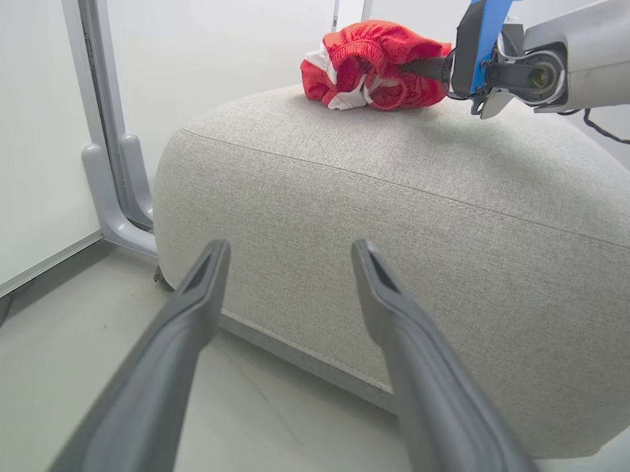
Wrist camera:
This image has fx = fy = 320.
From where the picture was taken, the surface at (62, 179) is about 0.505 m away.
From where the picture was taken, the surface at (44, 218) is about 0.497 m away.
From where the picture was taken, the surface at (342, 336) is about 0.347 m away.
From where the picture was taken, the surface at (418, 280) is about 0.281 m away.
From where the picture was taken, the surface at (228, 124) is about 0.357 m away.
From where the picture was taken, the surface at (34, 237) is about 0.490 m away.
